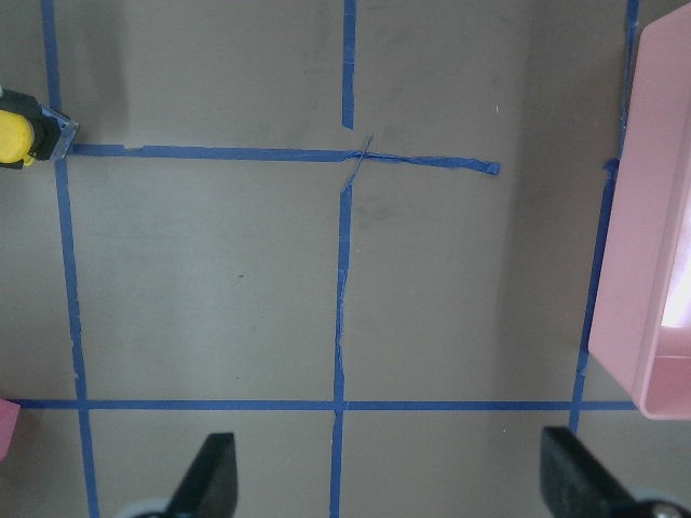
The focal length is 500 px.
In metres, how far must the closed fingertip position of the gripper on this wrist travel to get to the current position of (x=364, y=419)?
0.341

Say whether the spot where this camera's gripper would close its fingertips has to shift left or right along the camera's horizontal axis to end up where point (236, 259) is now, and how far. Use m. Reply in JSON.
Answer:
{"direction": "left", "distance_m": 0.110}

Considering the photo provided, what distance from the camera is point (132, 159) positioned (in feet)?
1.388

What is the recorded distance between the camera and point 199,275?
0.448m

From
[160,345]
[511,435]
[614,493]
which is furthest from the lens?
[511,435]

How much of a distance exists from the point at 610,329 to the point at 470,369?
0.421 ft

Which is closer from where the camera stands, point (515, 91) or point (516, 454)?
point (515, 91)

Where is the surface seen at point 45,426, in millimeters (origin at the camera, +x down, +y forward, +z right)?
(158, 475, -286)

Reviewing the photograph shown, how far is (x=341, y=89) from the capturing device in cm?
41.7

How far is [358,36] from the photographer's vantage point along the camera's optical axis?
1.340 feet

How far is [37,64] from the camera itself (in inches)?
15.86

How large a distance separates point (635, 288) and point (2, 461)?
0.596m

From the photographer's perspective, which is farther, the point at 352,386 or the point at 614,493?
the point at 352,386

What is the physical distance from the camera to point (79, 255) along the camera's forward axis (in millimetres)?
439

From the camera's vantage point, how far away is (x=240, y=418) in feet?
1.579

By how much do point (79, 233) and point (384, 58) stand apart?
301 millimetres

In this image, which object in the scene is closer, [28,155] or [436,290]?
[28,155]

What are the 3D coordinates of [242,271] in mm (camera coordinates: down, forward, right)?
(10, 449, -94)

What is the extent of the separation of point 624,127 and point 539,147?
2.98 inches

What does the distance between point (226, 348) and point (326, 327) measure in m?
0.095

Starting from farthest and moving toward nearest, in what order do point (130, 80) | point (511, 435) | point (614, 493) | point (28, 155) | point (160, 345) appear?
point (511, 435) > point (160, 345) > point (130, 80) > point (28, 155) > point (614, 493)

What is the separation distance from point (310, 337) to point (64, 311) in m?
0.223

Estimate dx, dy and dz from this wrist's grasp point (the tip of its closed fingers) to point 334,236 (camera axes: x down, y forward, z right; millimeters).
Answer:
(-79, 285, -24)

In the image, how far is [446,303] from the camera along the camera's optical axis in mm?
465

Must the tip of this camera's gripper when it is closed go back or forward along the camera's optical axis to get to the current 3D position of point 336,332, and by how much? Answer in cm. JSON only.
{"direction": "forward", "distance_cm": 30.6}

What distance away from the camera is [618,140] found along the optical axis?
43.8cm

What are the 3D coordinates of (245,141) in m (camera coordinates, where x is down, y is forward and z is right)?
(-0.101, 0.424, -0.086)
